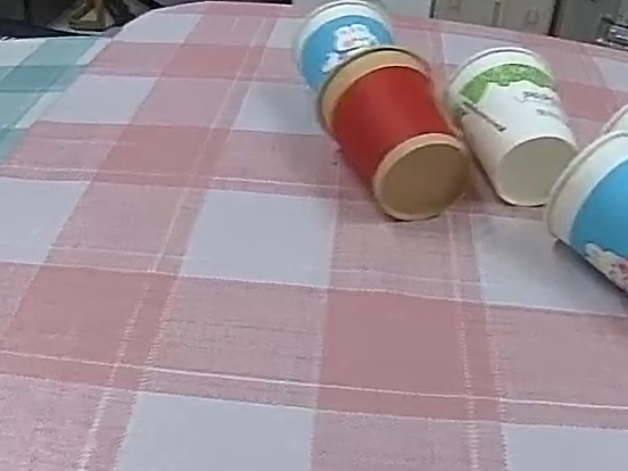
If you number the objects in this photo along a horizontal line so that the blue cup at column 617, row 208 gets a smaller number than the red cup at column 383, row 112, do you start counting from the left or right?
Right.
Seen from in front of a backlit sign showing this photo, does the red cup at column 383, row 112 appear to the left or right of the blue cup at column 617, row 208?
Left.
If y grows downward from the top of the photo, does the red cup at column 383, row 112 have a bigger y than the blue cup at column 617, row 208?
No.
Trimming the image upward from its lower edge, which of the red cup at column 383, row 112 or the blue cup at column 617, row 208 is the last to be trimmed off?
The red cup.
